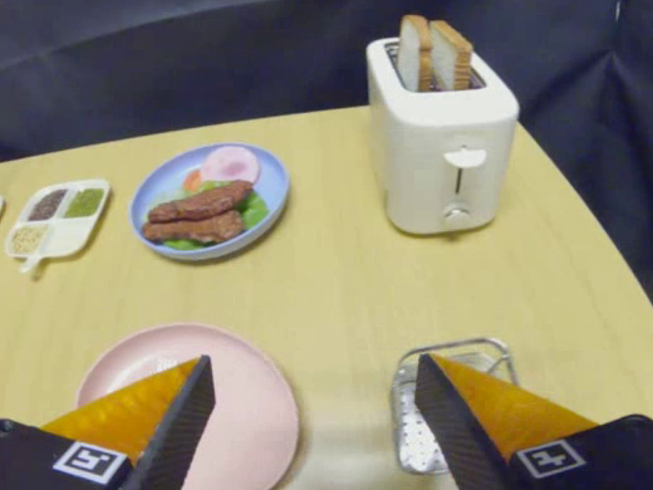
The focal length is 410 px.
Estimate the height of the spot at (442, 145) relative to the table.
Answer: 13.7 centimetres.
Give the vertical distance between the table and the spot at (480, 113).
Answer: 16.4 centimetres.
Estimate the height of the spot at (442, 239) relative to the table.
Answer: 0.0 centimetres.
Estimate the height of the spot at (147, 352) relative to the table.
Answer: 1.9 centimetres.
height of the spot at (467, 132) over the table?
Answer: 14.9 centimetres.
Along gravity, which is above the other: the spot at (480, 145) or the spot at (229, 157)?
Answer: The spot at (480, 145).
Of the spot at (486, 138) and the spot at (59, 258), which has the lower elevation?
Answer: The spot at (59, 258).
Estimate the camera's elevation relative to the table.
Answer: 34.2 centimetres.
